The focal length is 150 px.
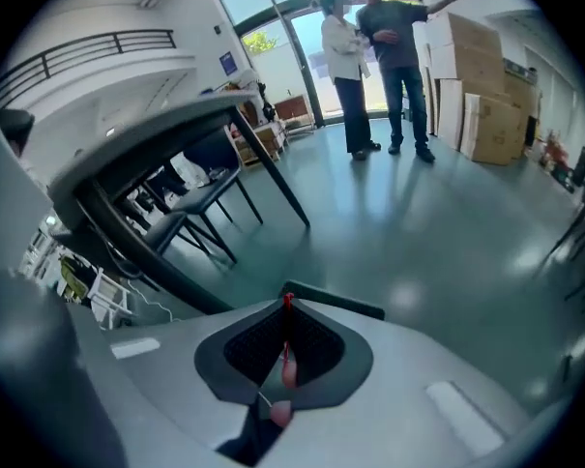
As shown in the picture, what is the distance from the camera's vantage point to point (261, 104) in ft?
7.112

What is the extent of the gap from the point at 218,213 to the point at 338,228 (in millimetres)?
1207

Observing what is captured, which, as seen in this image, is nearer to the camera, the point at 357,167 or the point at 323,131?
the point at 357,167

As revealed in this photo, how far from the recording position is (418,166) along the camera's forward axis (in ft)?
3.092

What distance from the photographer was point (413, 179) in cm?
87.3

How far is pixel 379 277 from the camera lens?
22.97 inches

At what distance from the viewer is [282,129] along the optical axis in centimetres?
187.3

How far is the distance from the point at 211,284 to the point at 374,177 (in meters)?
1.404

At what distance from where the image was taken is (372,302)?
53.2 centimetres

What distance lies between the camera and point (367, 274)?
613 millimetres

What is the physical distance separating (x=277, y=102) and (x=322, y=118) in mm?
926

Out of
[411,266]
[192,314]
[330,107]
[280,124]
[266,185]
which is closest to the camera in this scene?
[411,266]

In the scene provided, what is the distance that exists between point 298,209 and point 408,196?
28.78 inches

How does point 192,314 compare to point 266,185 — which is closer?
point 192,314

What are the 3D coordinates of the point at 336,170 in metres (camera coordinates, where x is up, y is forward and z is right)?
(0.583, 1.258, 0.401)

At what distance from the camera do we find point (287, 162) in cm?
172.5

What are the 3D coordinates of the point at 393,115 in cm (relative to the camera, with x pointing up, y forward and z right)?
(106.5, 94.5, 90.7)
